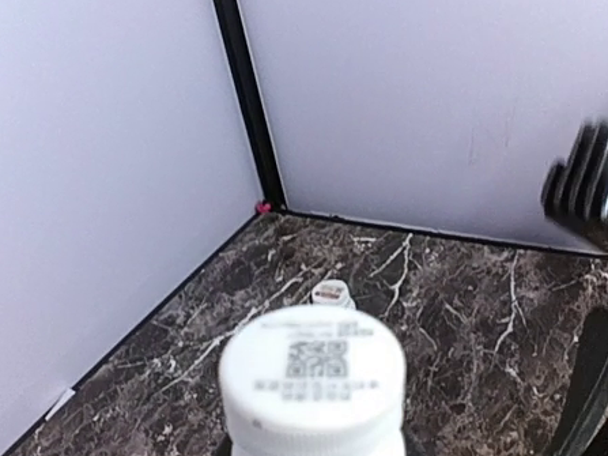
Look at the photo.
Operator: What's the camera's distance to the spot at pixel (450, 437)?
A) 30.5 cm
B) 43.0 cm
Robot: B) 43.0 cm
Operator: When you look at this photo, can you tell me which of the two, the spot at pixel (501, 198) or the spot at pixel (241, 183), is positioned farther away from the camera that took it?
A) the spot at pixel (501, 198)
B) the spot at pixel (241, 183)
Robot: B) the spot at pixel (241, 183)
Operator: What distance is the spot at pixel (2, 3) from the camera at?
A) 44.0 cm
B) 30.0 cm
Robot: A) 44.0 cm
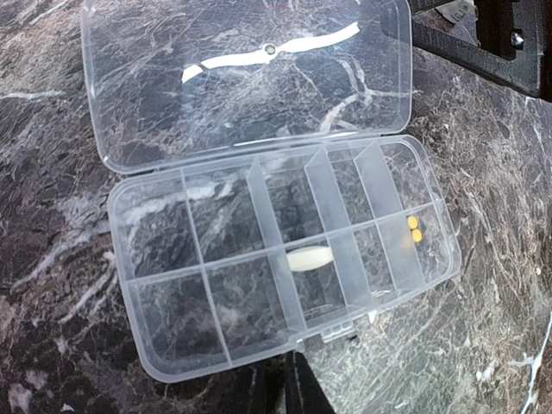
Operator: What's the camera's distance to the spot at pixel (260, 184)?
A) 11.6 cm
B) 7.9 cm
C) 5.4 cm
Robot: A) 11.6 cm
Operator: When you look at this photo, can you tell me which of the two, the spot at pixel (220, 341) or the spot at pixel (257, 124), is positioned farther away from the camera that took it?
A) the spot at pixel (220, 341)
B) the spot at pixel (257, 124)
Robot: B) the spot at pixel (257, 124)
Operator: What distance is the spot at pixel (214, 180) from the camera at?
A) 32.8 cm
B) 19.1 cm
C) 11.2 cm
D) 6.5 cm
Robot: C) 11.2 cm
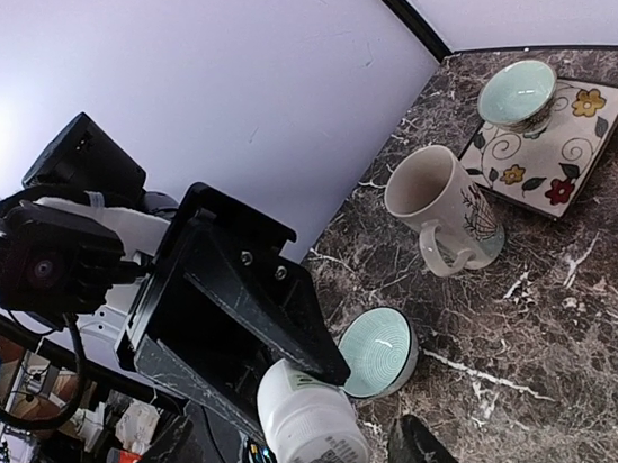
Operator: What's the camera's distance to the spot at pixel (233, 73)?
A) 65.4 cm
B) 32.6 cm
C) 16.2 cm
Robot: A) 65.4 cm
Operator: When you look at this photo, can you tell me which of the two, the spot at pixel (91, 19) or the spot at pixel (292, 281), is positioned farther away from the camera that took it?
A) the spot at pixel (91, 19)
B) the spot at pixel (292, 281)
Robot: A) the spot at pixel (91, 19)
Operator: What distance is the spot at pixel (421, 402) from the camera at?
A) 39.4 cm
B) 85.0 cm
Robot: A) 39.4 cm
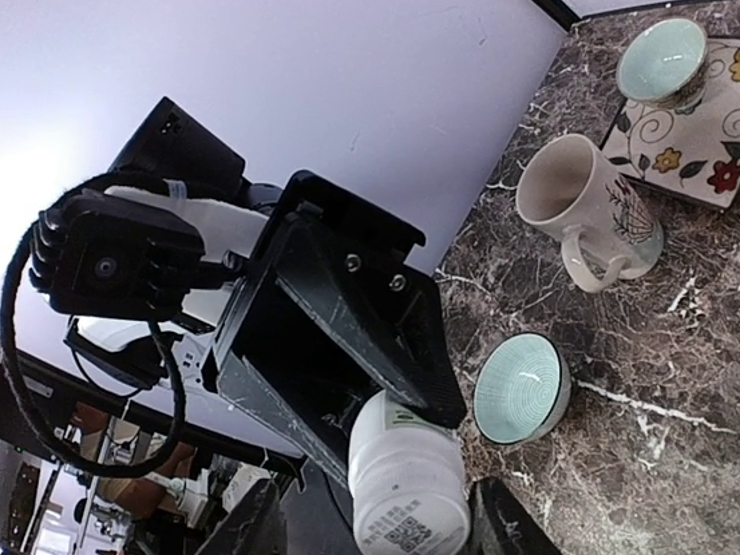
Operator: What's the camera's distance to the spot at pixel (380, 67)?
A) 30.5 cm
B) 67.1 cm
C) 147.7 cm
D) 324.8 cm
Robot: B) 67.1 cm
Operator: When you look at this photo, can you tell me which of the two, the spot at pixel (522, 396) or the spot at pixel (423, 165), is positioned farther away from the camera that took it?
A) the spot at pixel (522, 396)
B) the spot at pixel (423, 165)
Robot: B) the spot at pixel (423, 165)
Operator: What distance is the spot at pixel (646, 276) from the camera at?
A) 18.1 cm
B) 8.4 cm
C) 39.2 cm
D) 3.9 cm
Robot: C) 39.2 cm
